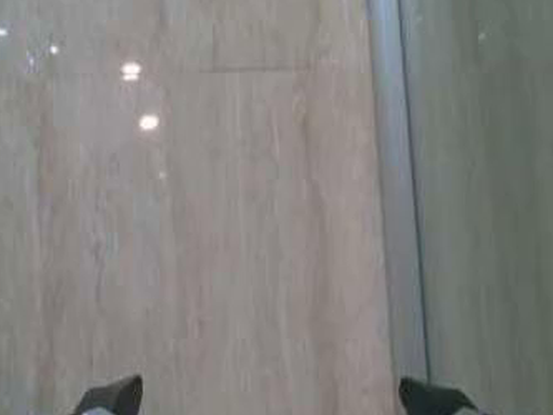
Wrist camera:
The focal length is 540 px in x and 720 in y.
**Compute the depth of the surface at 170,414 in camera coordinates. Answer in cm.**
59.2 centimeters.

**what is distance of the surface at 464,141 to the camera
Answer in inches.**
26.6 inches.

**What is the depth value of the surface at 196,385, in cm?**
60.0 centimeters.

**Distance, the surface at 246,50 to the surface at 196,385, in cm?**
30.6 centimeters.

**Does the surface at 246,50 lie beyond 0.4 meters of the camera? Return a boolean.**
True

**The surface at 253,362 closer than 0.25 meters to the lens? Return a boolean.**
False

